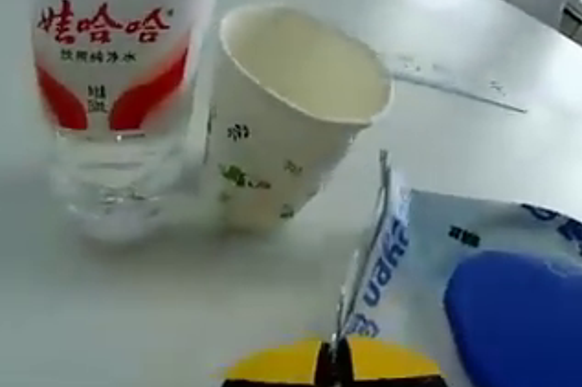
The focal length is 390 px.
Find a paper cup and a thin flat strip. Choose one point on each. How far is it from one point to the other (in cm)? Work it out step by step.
Paper cup: at (283, 112), depth ≈ 11.4 cm
Thin flat strip: at (459, 81), depth ≈ 38.4 cm
Gap across the image ≈ 16.4 cm
Depth gap = 38.4 − 11.4 = 27.0 cm
Total distance = √(gap across the image² + depth gap²) = √(16.4² + 27.0²) = 31.6 cm
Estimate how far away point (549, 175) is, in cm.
33.0
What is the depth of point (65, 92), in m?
0.083
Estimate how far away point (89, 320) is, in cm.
11.6
